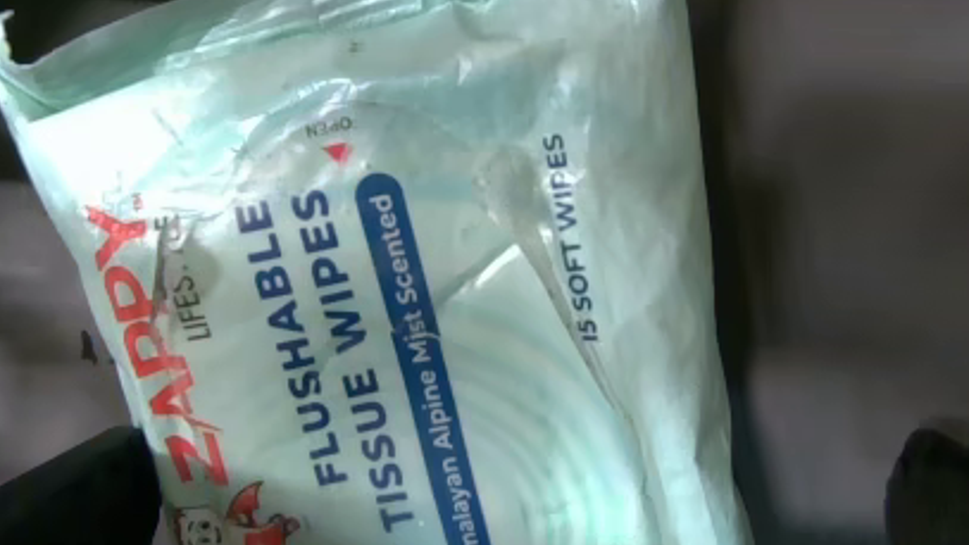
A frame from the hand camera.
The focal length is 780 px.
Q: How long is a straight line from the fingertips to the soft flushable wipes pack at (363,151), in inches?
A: roughly 1.8 in
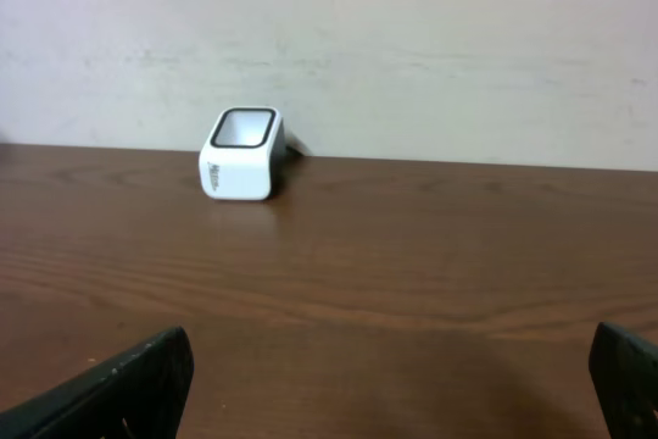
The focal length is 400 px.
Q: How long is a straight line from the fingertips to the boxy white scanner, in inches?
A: roughly 16.8 in
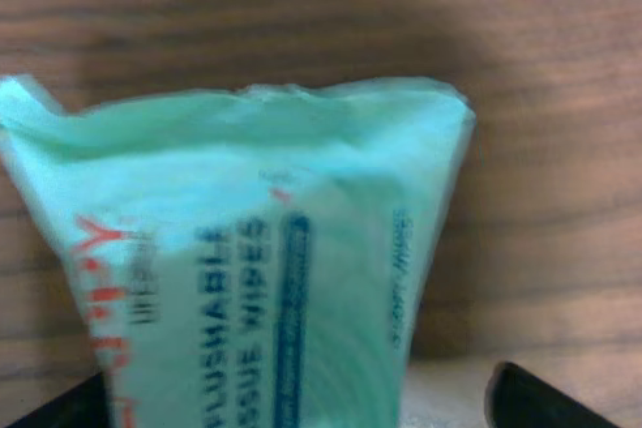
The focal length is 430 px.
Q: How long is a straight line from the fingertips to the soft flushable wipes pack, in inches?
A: roughly 1.9 in
